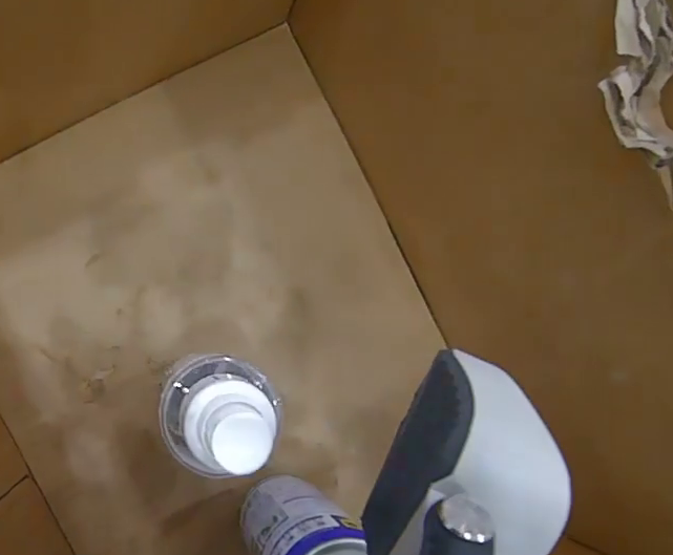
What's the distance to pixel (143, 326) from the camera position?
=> 240 mm.
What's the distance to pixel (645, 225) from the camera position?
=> 161 mm.
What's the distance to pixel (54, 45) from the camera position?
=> 183 mm.
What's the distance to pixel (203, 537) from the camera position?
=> 235 mm.
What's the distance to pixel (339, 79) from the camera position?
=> 263 mm.
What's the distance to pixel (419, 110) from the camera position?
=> 222 mm.
